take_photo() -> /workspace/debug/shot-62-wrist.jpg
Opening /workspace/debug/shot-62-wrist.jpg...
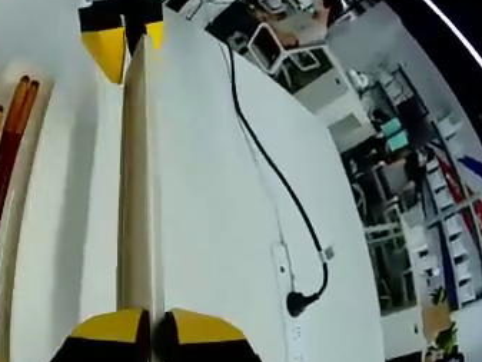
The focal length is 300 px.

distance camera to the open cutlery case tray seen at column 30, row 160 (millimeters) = 186
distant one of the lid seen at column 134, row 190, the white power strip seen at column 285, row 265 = white power strip
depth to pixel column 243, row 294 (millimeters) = 328
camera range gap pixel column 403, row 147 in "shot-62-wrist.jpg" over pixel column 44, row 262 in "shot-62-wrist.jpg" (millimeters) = 3158
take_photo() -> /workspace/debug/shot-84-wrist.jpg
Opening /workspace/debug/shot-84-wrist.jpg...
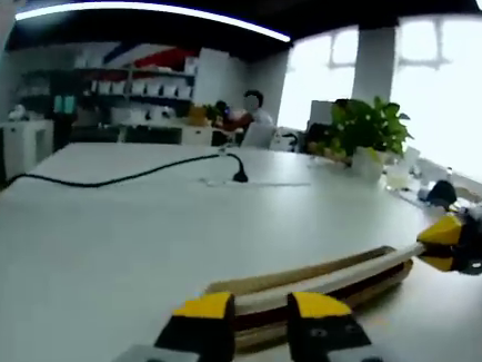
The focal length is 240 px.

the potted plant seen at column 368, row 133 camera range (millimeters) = 865
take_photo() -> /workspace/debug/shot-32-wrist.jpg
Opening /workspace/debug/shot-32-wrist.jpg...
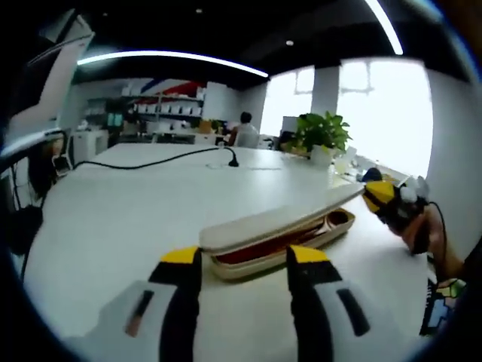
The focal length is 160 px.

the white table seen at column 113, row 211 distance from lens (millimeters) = 161
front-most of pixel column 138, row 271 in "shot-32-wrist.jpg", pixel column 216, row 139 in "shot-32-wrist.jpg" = pixel column 138, row 271 in "shot-32-wrist.jpg"
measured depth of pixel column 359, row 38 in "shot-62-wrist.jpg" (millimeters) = 4692
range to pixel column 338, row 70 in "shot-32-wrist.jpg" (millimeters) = 1992
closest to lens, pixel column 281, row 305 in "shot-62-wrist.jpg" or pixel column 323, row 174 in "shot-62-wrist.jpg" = pixel column 281, row 305 in "shot-62-wrist.jpg"
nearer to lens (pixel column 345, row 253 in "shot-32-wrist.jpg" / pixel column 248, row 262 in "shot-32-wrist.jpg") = pixel column 248, row 262 in "shot-32-wrist.jpg"
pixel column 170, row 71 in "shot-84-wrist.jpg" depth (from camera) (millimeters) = 4269
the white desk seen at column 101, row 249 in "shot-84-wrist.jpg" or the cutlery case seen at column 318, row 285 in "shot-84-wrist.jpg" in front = cutlery case
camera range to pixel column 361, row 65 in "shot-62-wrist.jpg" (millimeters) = 4654
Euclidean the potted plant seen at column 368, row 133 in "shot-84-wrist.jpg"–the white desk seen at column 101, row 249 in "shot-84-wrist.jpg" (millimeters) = 987
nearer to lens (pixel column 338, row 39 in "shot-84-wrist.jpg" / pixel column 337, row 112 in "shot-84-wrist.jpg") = pixel column 337, row 112 in "shot-84-wrist.jpg"
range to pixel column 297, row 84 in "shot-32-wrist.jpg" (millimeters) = 2987
